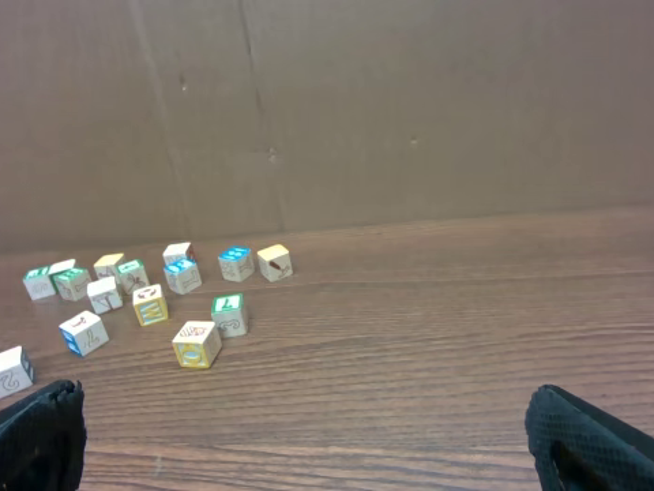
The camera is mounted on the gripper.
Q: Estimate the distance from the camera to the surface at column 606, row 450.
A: 7.2 cm
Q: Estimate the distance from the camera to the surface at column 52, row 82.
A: 60.5 cm
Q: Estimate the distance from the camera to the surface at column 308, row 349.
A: 40.3 cm
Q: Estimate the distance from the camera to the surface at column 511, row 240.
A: 53.6 cm
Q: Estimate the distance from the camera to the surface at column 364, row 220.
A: 63.6 cm
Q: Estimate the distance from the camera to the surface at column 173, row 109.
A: 59.7 cm
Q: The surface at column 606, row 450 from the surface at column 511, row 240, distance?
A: 49.8 cm
